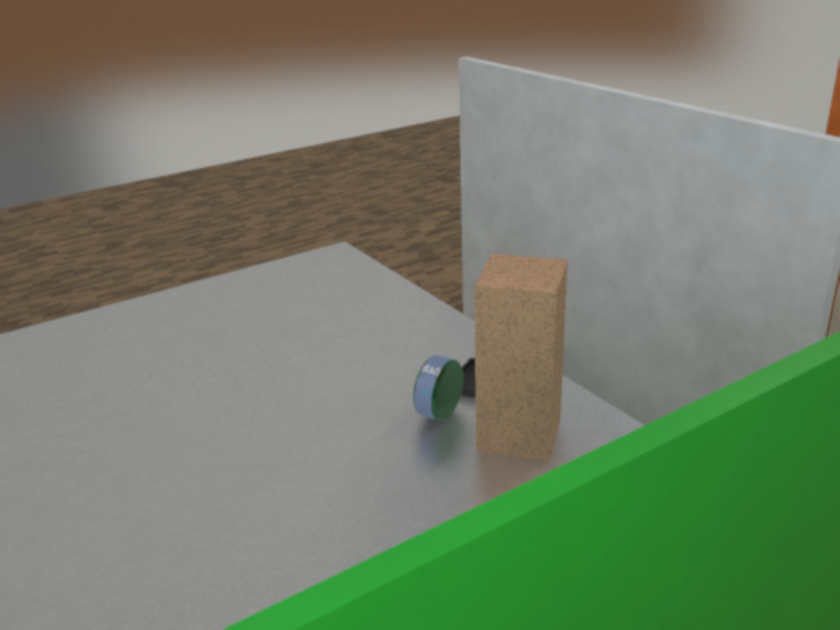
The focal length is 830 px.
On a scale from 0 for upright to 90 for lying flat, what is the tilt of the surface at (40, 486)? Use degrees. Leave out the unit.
90
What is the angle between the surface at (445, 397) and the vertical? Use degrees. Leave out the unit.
0
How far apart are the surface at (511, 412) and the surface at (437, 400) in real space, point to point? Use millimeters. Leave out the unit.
112
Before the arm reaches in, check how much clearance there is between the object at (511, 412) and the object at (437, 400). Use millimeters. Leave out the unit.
43
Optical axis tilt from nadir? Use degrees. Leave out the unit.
63
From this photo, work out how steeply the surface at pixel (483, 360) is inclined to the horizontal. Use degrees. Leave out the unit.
90
